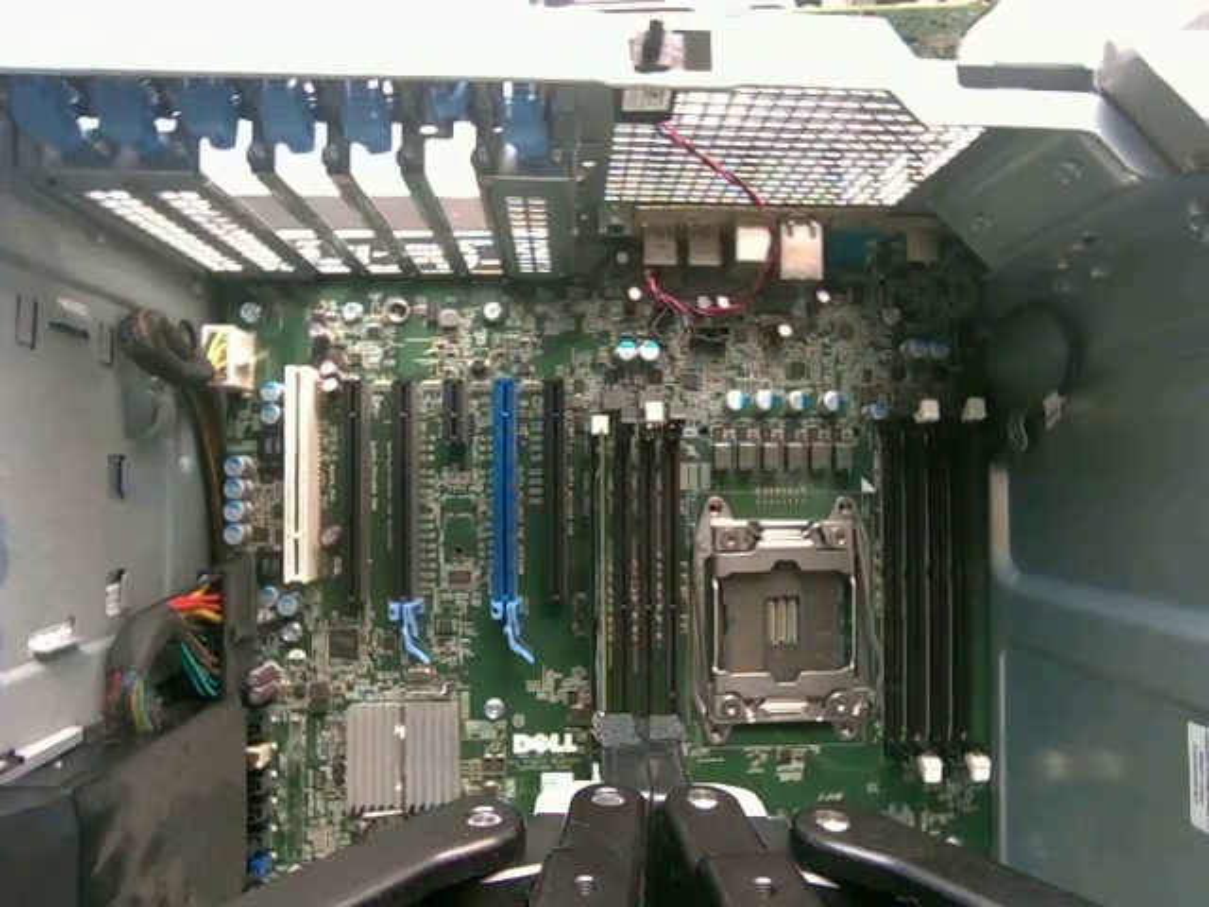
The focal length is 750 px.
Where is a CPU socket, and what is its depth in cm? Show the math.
Location: (779, 609)
Opposite edges: (778, 520), (783, 723)
Span in the image = sqrt((783 - 778)^2 + (723 - 520)^2) = 203 px
Physical span: about 8.5 cm
Distance from the camera = focal length * physical span / span in the image = 750 * 8.5 / 203 = 31.4 cm
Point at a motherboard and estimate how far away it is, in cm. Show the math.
Location: (531, 511)
Opposite edges: (258, 562), (983, 540)
Span in the image = sqrt((983 - 258)^2 + (562 - 540)^2) = 725 px
Physical span: about 30.8 cm
Distance from the camera = focal length * physical span / span in the image = 750 * 30.8 / 725 = 31.9 cm
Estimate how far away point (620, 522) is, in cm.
31.3
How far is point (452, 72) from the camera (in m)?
0.164
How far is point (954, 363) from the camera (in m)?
0.324
